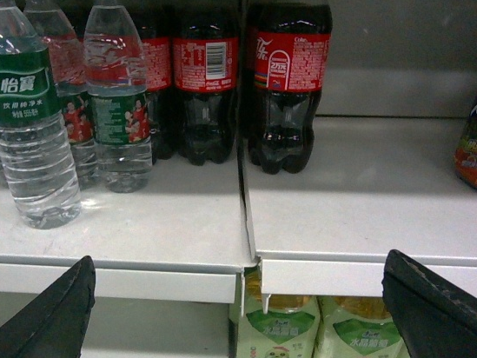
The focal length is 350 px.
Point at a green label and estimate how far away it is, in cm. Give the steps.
Position in the image: (16, 83)
Edge pixels: (9, 54), (23, 124)
Span in the image = √((23 − 9)² + (124 − 54)²) = 71 px
Actual span ≈ 5.4 cm
Depth = focal length × actual span / span in the image = 350 × 5.4 / 71 = 26.6 cm
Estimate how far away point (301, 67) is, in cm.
36.3
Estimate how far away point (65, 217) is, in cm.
35.0
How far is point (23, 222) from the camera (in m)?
0.357
